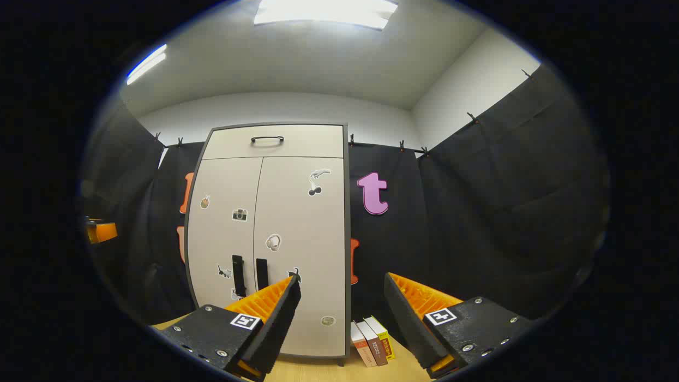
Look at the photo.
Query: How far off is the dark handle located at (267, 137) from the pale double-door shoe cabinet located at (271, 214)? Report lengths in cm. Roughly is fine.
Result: That's roughly 33 cm.
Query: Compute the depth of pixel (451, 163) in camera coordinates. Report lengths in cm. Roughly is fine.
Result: The depth is 102 cm.
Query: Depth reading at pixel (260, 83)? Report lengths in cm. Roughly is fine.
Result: That's 188 cm.
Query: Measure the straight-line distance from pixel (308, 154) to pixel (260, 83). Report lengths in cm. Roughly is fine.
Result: That's roughly 232 cm.
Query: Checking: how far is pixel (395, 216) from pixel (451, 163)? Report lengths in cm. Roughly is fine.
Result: ~59 cm
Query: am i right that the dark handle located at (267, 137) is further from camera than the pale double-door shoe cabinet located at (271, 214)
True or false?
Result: true
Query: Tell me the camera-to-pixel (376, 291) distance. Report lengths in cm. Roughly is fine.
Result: The camera is 84 cm from pixel (376, 291).
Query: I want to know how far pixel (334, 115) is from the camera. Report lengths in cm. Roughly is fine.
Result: Approximately 217 cm.
